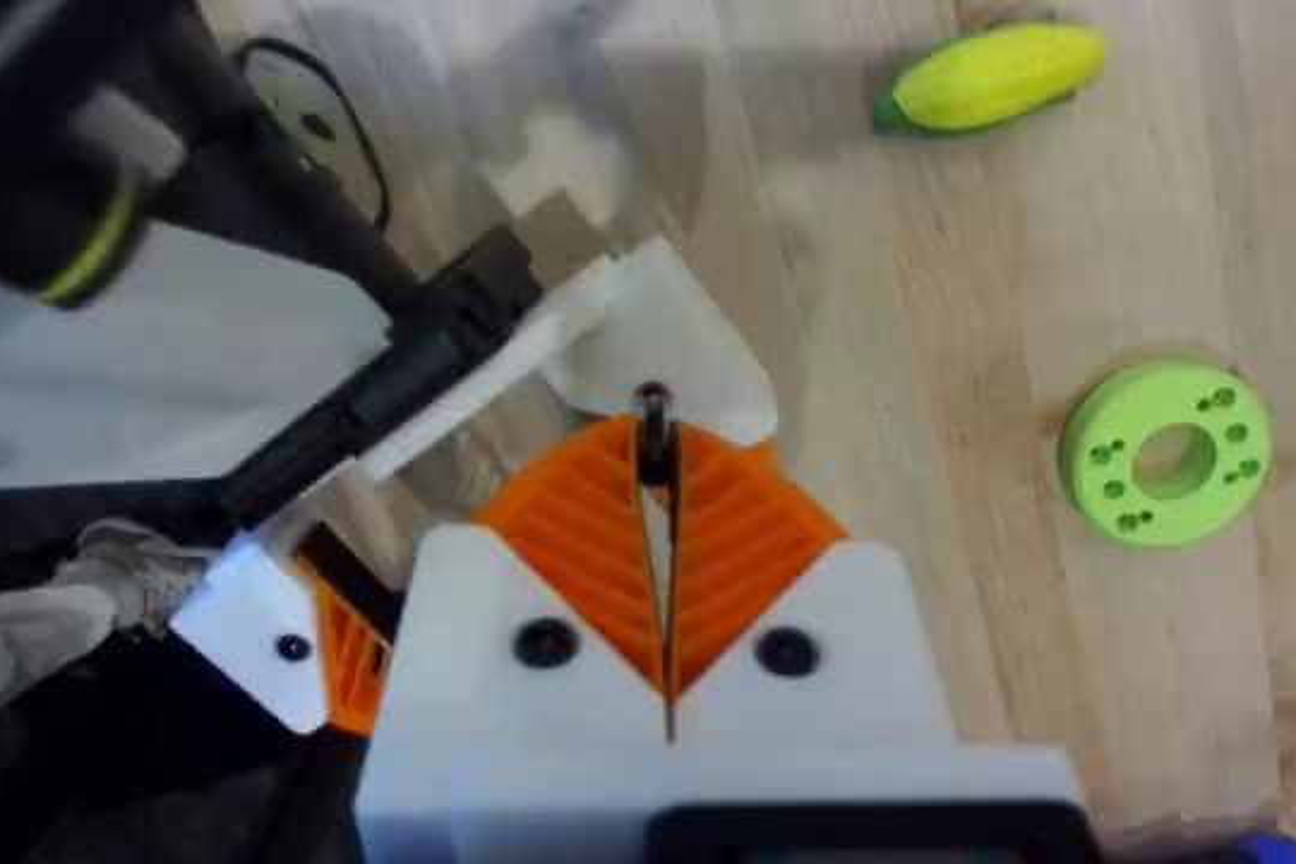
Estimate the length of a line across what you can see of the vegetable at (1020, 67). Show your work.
Real span ≈ 9.0 cm
Edge pixels: (872, 117), (1102, 40)
Span in the image = √((1102 − 872)² + (117 − 40)²) = 243 px
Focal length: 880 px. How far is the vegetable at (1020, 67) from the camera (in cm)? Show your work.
Distance from the camera = focal length × real span / span in the image = 880 × 9.0 / 243 = 32.6 cm
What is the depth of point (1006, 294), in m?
0.390
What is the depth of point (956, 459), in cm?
41.8
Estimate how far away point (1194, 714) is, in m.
0.469
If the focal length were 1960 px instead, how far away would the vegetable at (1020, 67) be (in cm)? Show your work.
Distance from the camera = focal length × real span / span in the image = 1960 × 9.0 / 243 = 72.6 cm
